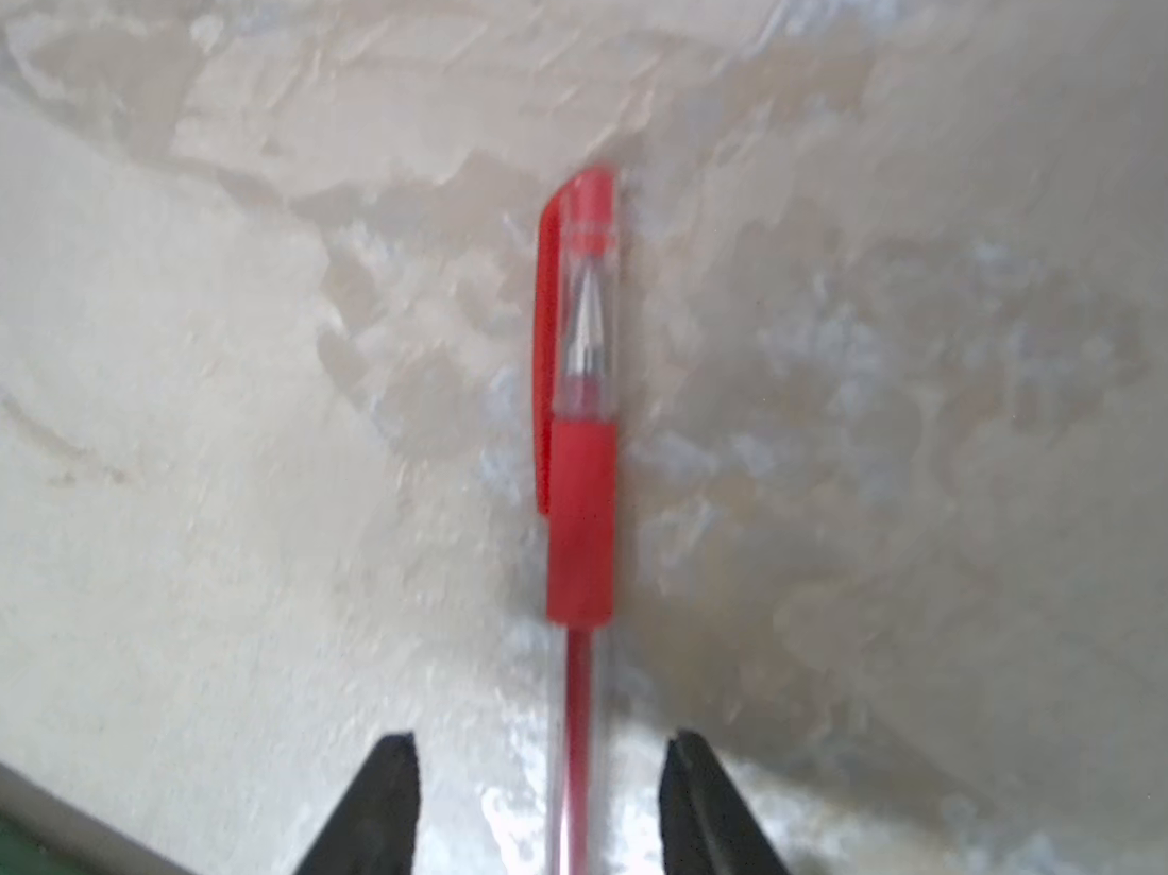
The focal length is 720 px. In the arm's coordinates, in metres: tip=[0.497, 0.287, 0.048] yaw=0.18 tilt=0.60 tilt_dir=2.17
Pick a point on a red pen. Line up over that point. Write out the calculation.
Red pen: pixel (576, 228)
Spot straight below the gripper: (572, 715)
Offset right in the picture: about 0.003 m
Offset up in the picture: about 0.074 m
Picture right, in the arm's axes = (cos(yaw), sin(yaw)) = (cos(0.18), sin(0.18)) = (0.984, 0.179)
Picture up, in the arm's axes = (-sin(yaw), cos(yaw)) = (-0.179, 0.984)
Move = offset right * picture right + offset up * picture up = 0.003 * (0.984, 0.179) + 0.074 * (-0.179, 0.984) = (-0.010, 0.073) m
Goal = tip + move = (0.497, 0.287) + (-0.010, 0.073) = (0.487, 0.360) m
Distance to move = sqrt((-0.010)^2 + 0.073^2) = 0.074 m
Already lined up (within 0.02 m)? 0.074 >= 0.02, so no
